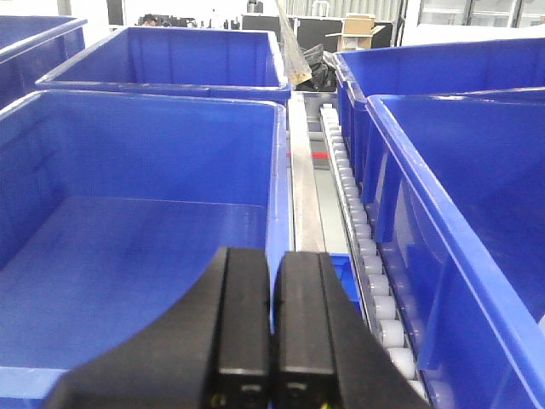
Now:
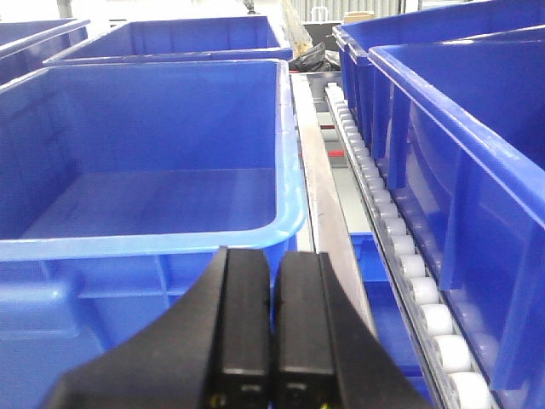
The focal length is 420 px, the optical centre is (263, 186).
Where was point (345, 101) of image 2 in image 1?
[339, 128]
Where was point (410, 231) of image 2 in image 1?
[392, 290]
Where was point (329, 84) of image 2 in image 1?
[325, 105]
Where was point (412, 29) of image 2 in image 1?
[411, 63]
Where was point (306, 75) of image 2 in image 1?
[302, 94]
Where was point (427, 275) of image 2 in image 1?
[405, 345]
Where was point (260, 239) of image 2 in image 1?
hidden
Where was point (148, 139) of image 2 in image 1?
[139, 168]
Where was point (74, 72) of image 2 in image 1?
[68, 98]
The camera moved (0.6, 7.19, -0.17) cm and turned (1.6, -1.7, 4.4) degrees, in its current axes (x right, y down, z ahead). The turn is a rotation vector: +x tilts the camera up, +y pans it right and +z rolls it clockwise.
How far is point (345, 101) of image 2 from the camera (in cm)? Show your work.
In image 1: (339, 128)
Lens distortion: small
Corrected for the turn = (339, 128) rotated by (-1.6, 1.7, -4.4) degrees = (347, 133)
Parallax in y = 133 − 101 = 32 px
Pixels from centre = 133 − 186 = -53 px
Depth = (focal length × move down − pixels from centre × move ahead) / parallax = (420 × 7.19 − (-53) × (-0.17)) / 32 = (3019.8 − 9.01) / 32 = 3010.79 / 32 = 94.1 cm
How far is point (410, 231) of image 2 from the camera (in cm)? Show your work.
In image 1: (392, 290)
Lens distortion: small
Corrected for the turn = (392, 290) rotated by (-1.6, 1.7, -4.4) degrees = (415, 293)
Parallax in y = 293 − 231 = 62 px
Pixels from centre = 293 − 186 = 107 px
Depth = (focal length × move down − pixels from centre × move ahead) / parallax = (420 × 7.19 − 107 × (-0.17)) / 62 = (3019.8 − (-18.19)) / 62 = 3037.99 / 62 = 49.0 cm
